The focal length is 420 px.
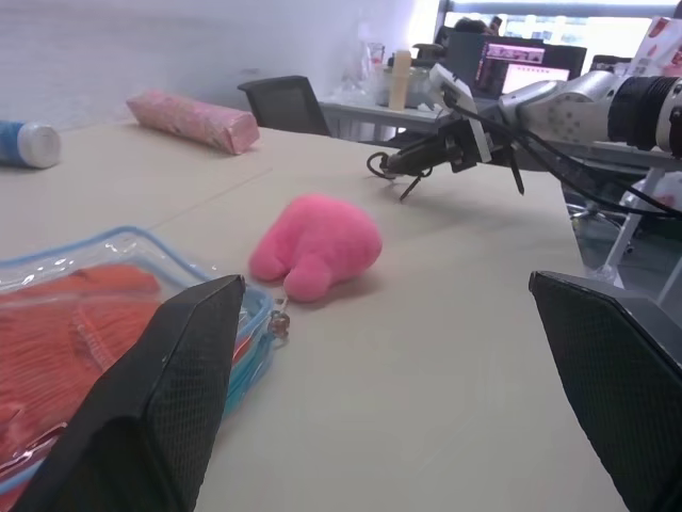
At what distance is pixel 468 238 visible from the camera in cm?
42.4

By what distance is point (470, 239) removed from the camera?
42.5cm

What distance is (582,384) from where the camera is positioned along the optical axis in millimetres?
80

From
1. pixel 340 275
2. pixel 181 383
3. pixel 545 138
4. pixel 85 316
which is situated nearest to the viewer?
pixel 181 383

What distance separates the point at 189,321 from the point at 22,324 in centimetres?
20.4

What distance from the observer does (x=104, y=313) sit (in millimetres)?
236

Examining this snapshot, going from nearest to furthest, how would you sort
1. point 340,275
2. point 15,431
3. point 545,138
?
point 15,431, point 340,275, point 545,138

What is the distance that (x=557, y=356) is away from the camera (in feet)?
0.29

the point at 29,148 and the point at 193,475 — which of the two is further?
the point at 29,148

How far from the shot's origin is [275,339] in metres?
0.26

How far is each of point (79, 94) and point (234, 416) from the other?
727 mm

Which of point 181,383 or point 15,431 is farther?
point 15,431

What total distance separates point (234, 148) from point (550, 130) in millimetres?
450

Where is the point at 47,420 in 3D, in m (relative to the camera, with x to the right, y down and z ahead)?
(-0.123, 0.068, 0.174)

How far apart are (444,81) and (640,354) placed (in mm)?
420

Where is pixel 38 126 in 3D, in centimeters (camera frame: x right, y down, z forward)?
(-38.8, -16.9, 53.1)

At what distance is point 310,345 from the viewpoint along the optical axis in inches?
10.36

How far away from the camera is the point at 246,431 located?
0.20 meters

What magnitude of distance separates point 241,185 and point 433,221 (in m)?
0.25

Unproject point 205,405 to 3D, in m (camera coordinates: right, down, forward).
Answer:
(-0.024, 0.026, 0.073)

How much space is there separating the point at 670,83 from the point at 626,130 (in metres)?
0.05

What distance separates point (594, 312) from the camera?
7.6 cm

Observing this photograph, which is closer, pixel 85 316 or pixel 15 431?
pixel 15 431
